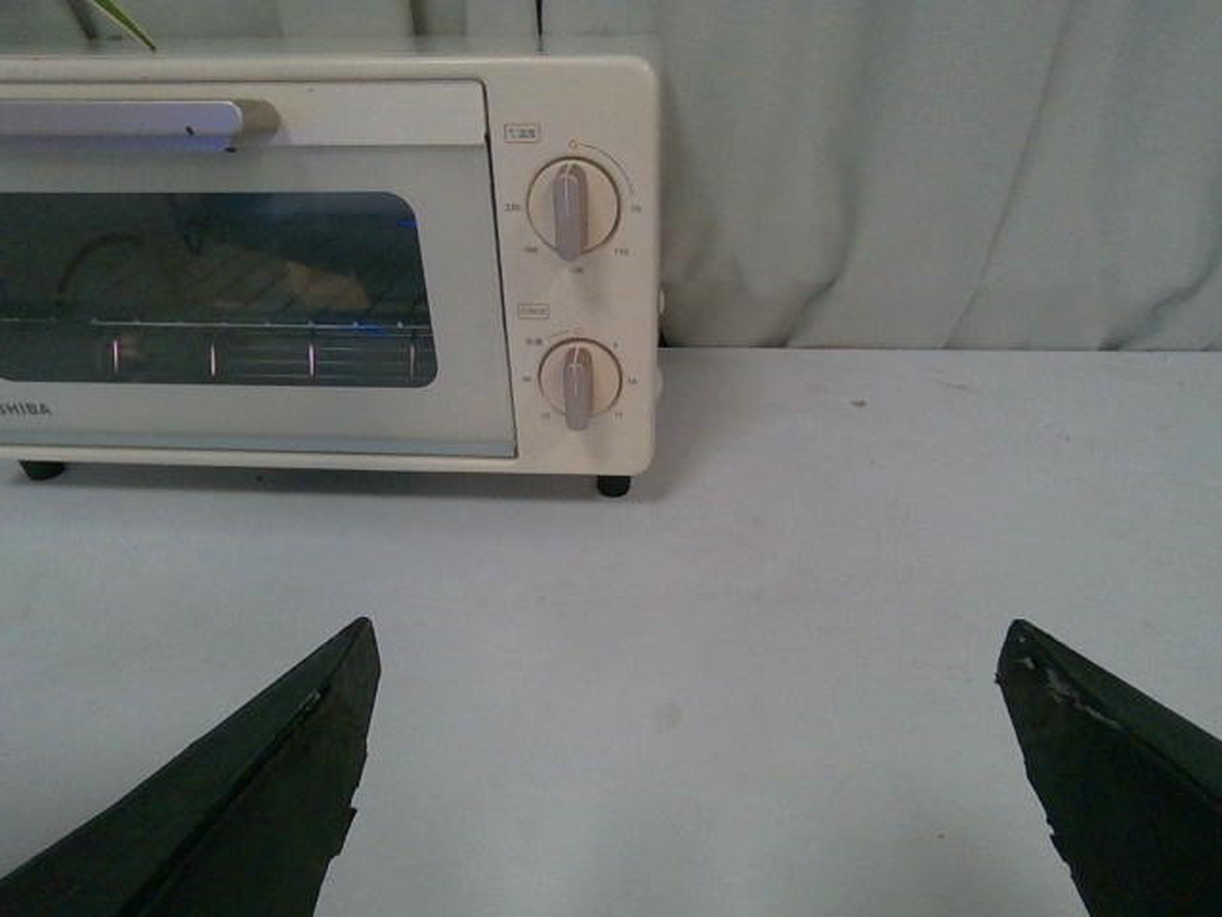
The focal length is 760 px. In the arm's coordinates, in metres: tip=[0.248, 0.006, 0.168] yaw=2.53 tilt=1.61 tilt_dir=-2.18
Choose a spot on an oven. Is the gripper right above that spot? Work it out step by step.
Oven: at (575, 411)
Going straight down, the gripper lands: below the image
Offset right in the image ≈ -0.026 m
Offset up in the image ≈ 0.217 m
Image right, in the arm's axes = (cos(yaw), sin(yaw)) = (cos(2.53), sin(2.53)) = (-0.819, 0.574)
Image up, in the arm's axes = (-sin(yaw), cos(yaw)) = (-0.574, -0.819)
Move = offset right · image right + offset up · image up = -0.026 · (-0.819, 0.574) + 0.217 · (-0.574, -0.819) = (-0.103, -0.193) m
Target = tip + move = (0.248, 0.006) + (-0.103, -0.193) = (0.145, -0.187) m
Length of the move = √((-0.103)² + (-0.193)²) = 0.219 m
Lined up (within 0.02 m)? 0.219 ≥ 0.02, so no
